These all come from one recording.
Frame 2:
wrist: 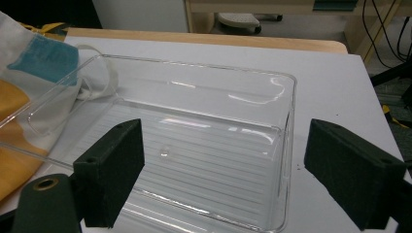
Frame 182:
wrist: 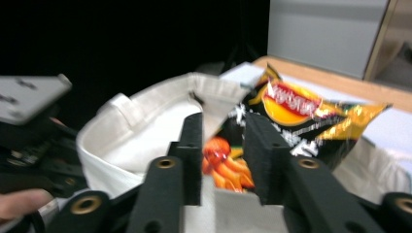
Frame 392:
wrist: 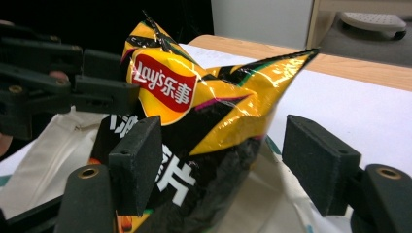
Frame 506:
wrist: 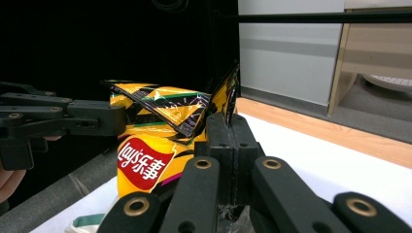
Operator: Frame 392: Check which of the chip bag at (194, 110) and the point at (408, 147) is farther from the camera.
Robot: point at (408, 147)
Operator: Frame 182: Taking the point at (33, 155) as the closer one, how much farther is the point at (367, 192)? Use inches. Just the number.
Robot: 2.6
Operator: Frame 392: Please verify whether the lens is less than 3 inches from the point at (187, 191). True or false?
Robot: false
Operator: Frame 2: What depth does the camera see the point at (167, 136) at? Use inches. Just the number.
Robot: 10.7
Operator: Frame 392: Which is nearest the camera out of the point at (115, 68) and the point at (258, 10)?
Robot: point at (115, 68)
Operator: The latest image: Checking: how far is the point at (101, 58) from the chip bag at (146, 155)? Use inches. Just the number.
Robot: 46.9
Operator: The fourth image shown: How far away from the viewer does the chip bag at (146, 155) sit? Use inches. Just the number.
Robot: 5.7
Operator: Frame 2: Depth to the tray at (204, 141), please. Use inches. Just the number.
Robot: 10.3
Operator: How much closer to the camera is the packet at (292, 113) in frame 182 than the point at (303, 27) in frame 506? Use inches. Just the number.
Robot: 41.2
